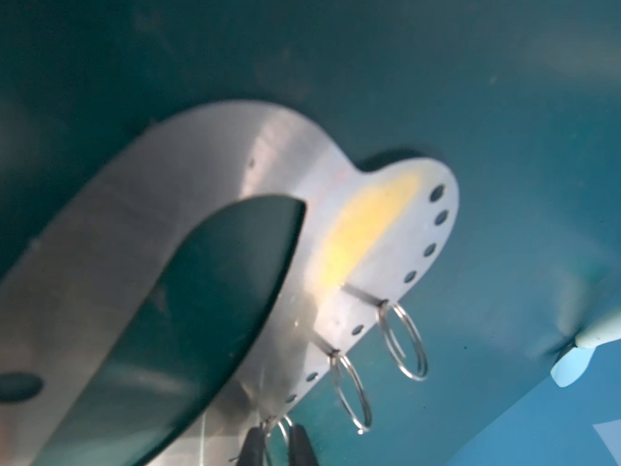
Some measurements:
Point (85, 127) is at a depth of 3.4 centimeters.
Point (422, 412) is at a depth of 21.3 centimeters.
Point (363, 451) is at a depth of 19.6 centimeters.
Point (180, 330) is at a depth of 5.7 centimeters.
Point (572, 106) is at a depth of 8.8 centimeters.
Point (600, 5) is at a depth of 7.2 centimeters.
